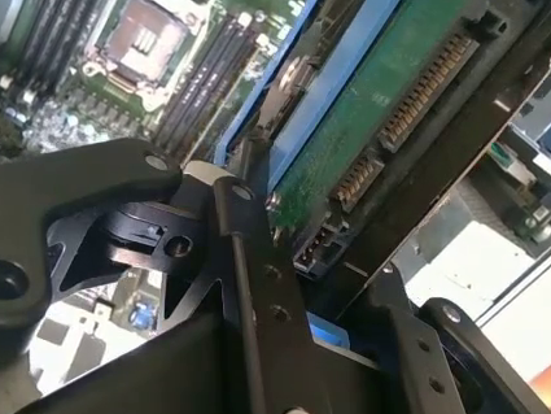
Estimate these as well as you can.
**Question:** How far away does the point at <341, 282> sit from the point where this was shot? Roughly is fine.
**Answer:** 118 mm

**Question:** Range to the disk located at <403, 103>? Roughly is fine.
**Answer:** 104 mm

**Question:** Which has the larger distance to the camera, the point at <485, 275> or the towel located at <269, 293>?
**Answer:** no towel in this image

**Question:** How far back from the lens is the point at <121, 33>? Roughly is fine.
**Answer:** 415 mm

